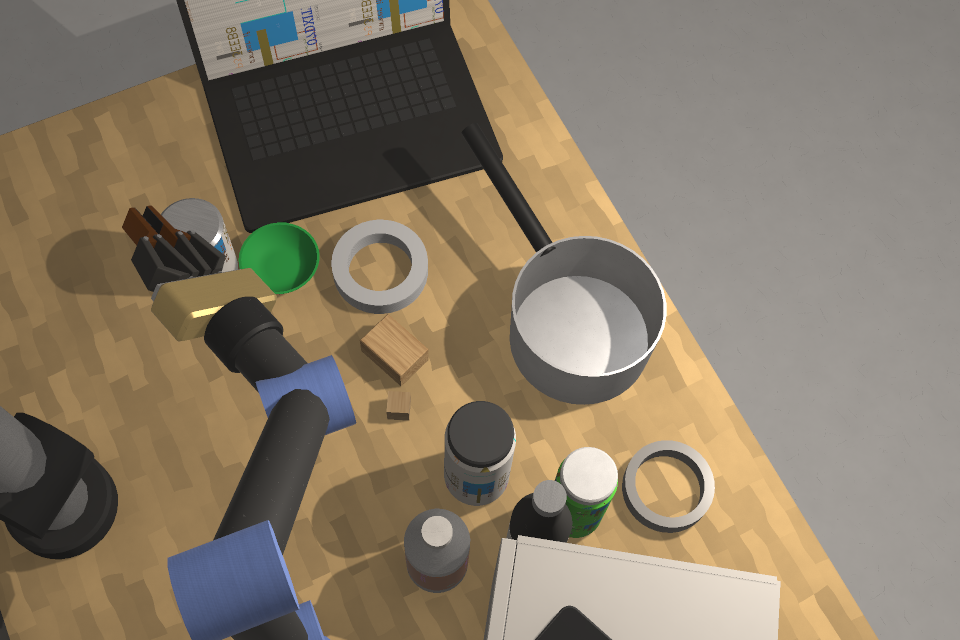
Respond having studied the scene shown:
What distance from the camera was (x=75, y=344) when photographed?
52.69 inches

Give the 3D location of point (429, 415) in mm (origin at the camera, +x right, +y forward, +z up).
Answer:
(-57, 1317, -108)

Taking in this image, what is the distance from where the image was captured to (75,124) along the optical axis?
145.9 cm

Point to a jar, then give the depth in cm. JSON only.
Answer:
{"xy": [478, 452], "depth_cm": 114.3}

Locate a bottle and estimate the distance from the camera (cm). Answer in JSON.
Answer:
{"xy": [437, 550], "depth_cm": 113.4}

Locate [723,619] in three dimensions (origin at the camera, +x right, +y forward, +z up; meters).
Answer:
(0.215, 1.025, -0.264)

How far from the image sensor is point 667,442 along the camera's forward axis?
1.29m

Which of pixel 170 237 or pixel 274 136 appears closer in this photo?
pixel 170 237

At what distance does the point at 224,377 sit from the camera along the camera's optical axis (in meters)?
1.33

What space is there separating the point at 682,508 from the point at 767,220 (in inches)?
50.13

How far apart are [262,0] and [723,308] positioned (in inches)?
49.63

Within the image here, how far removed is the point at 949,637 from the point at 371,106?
1431mm

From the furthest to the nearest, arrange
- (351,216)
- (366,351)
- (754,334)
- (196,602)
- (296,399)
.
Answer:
(754,334) → (351,216) → (366,351) → (296,399) → (196,602)

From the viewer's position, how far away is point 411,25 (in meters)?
1.50

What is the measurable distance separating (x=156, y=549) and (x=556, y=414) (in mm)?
461

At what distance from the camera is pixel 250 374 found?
3.316 feet

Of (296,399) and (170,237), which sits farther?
(170,237)

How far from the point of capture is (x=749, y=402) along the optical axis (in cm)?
225.9

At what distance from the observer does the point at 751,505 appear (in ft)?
4.22
